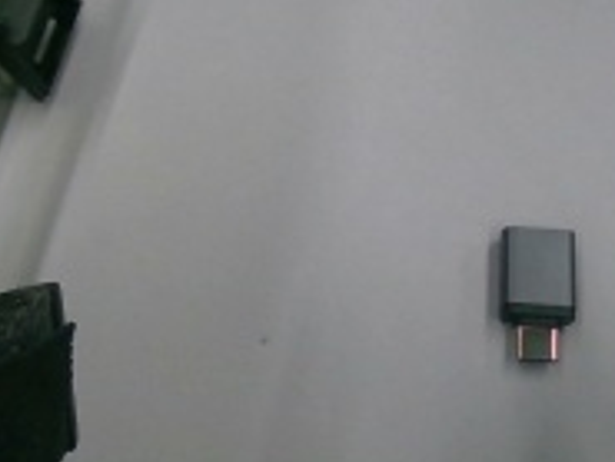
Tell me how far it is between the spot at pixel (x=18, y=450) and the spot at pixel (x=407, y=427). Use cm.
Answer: 8.2
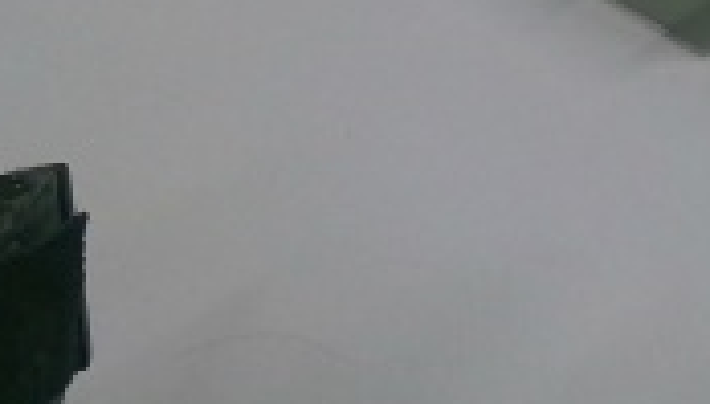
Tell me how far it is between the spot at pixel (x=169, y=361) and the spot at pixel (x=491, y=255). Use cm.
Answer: 8.3
